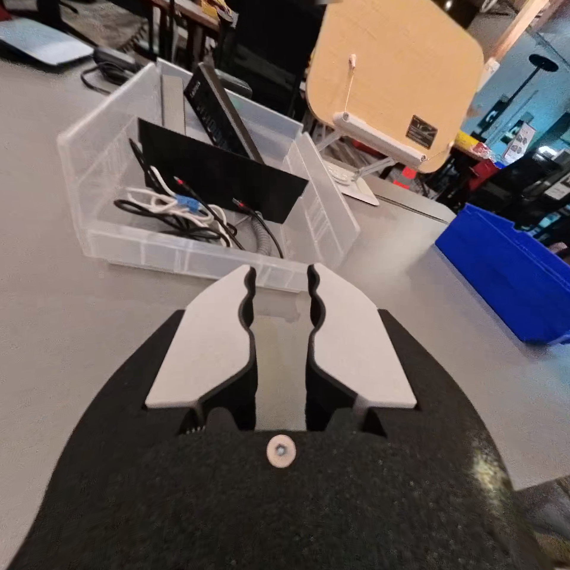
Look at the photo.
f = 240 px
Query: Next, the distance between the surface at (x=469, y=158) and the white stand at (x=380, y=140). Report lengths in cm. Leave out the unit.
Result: 321.4
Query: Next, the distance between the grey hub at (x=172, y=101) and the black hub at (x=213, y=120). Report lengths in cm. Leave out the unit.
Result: 5.5
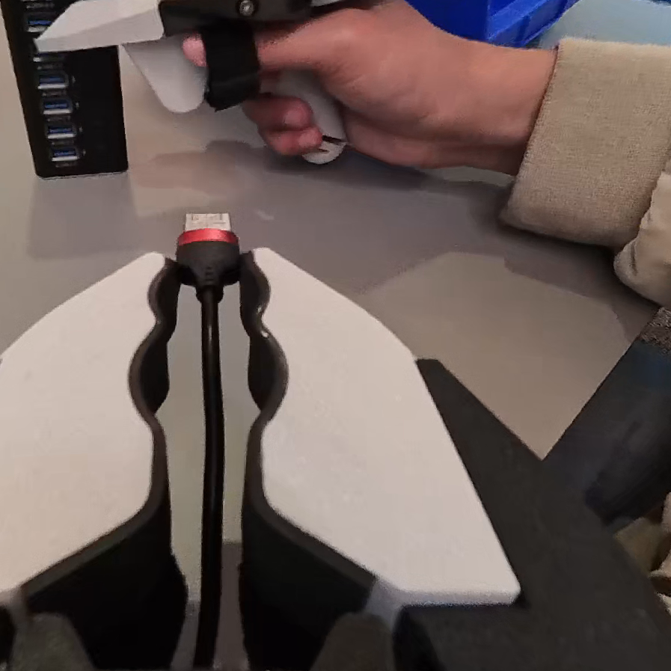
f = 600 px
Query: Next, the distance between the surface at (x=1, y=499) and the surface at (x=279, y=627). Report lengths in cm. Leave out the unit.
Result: 13.7
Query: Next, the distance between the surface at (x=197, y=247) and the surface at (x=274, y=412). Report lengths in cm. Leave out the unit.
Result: 6.0
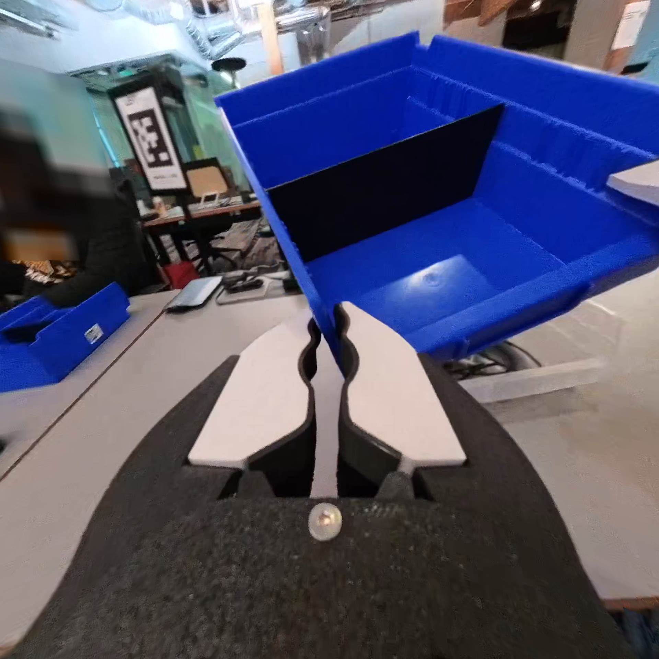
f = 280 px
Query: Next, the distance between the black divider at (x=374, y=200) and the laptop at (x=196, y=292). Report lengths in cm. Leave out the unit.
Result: 67.8
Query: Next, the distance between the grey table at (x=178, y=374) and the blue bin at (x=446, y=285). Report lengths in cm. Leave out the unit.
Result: 47.5
